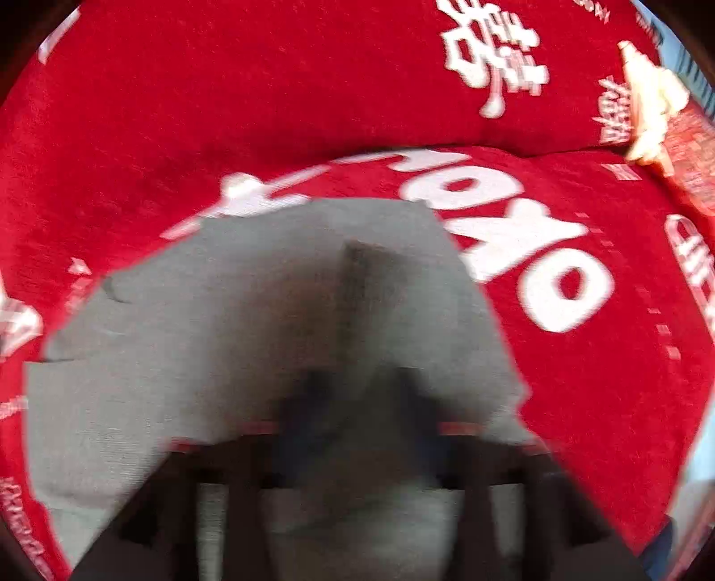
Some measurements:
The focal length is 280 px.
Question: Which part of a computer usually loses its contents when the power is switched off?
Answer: The RAM

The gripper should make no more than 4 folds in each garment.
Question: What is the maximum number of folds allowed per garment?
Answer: At most 4 folds are allowed per garment.

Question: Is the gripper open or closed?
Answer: Open

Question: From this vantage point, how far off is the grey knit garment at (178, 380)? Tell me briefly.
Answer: Approximately 0.135 m.

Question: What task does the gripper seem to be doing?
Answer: Handling or folding a grey garment

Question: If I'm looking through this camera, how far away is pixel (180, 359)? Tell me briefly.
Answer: Estimated at 0.142 m.

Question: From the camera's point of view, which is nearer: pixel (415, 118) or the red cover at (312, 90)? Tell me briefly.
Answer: The red cover at (312, 90) is the nearer one.

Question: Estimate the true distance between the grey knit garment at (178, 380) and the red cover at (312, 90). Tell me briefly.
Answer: Estimated: 0.238 m.

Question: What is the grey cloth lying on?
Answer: Red fabric with white lettering

